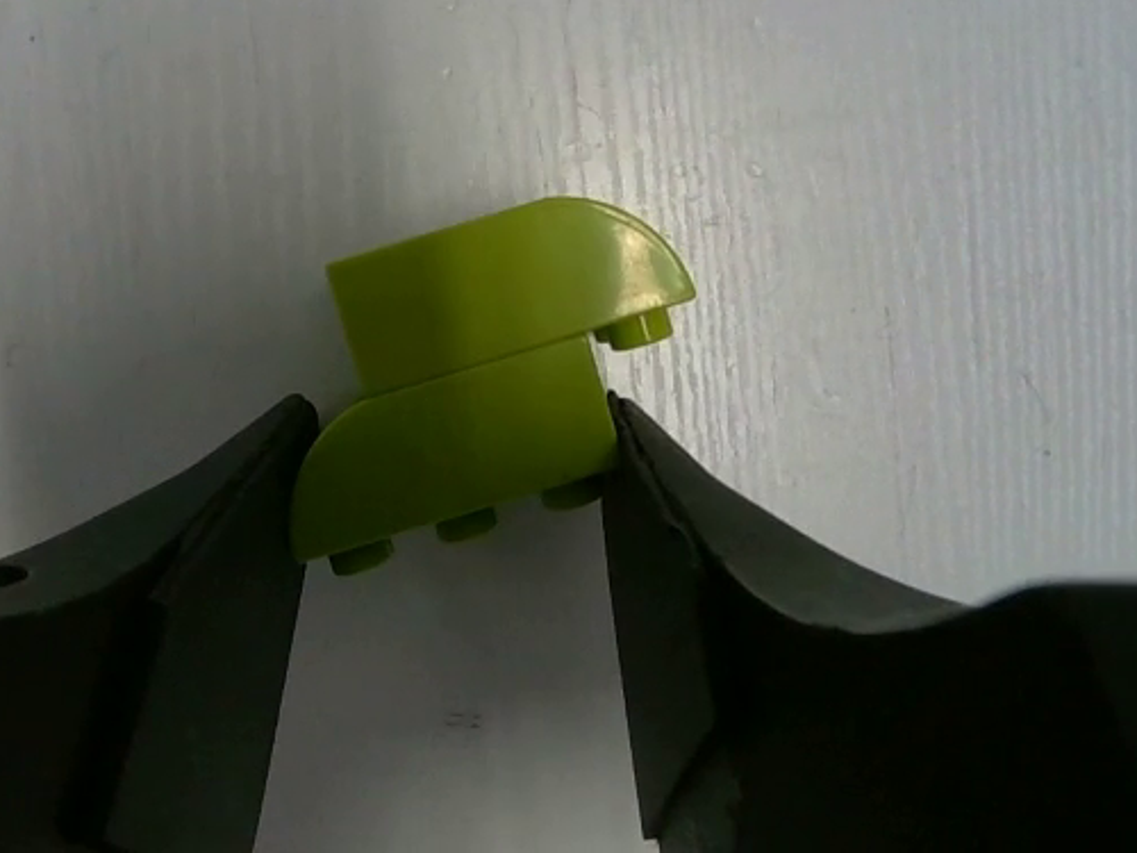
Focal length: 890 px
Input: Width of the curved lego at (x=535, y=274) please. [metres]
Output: I'd say 0.02 metres.
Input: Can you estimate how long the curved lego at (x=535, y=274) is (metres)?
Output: Best guess, 0.05 metres.
